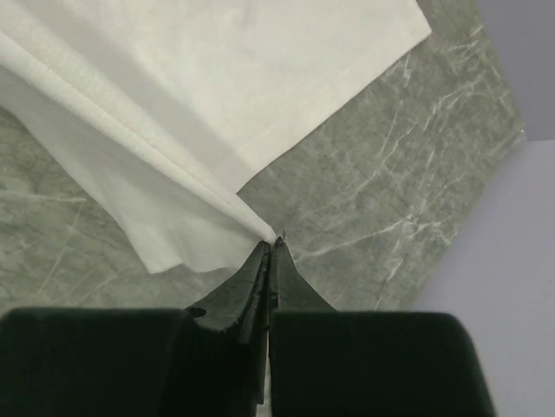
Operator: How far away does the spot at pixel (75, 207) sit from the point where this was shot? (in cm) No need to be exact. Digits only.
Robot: 23
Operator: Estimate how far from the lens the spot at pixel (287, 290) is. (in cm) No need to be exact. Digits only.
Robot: 9
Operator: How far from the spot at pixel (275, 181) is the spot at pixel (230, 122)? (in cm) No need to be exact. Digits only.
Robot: 6
